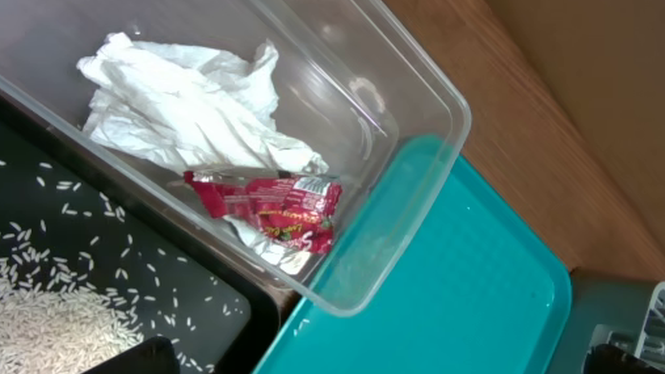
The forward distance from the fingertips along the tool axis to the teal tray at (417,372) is 9 in.
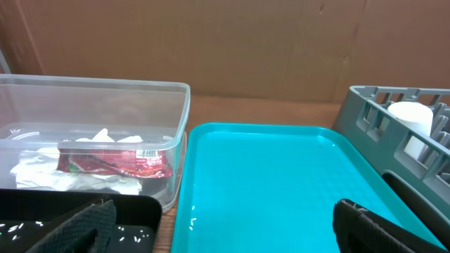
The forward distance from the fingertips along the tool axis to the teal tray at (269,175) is 9 in.
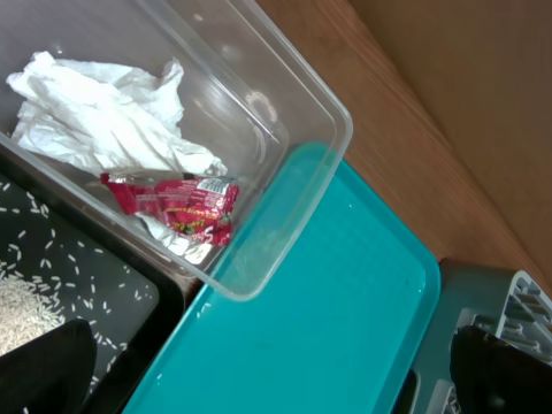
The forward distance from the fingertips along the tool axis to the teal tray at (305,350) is 9 in.
